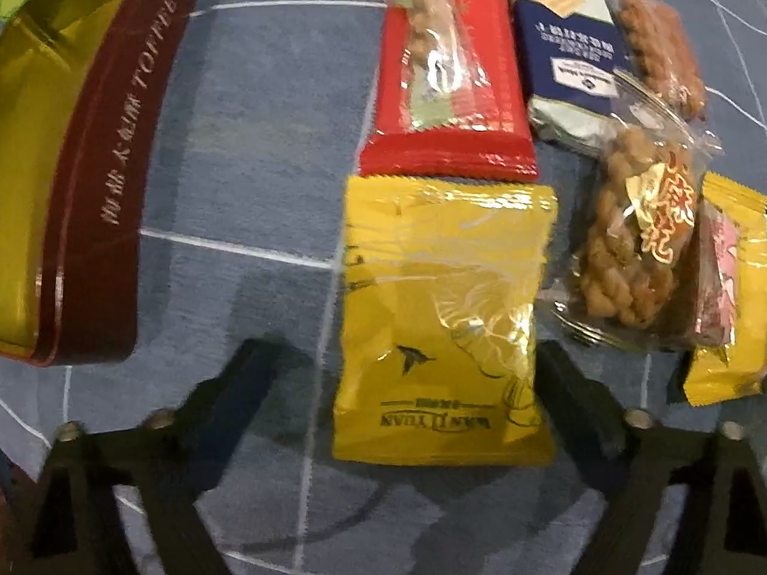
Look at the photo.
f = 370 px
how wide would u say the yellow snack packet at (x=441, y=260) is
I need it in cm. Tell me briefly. Width-wise, the yellow snack packet at (x=441, y=260) comes in at 5.6 cm.
